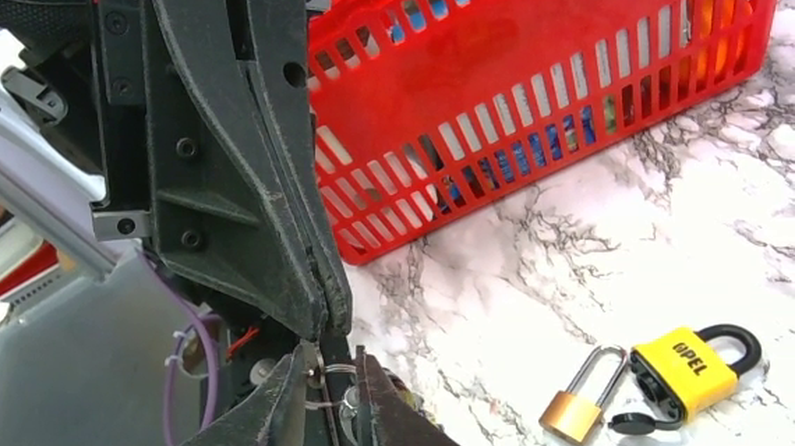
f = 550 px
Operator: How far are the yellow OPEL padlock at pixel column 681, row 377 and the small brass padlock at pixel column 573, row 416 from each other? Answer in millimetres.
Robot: approximately 64 millimetres
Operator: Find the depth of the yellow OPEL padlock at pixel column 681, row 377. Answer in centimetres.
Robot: approximately 30.6 centimetres
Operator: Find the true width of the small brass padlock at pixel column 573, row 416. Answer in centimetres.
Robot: approximately 2.6 centimetres
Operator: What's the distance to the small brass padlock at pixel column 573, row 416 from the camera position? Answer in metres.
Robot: approximately 0.337 metres
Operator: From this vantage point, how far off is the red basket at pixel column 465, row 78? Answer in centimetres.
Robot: approximately 39.2 centimetres
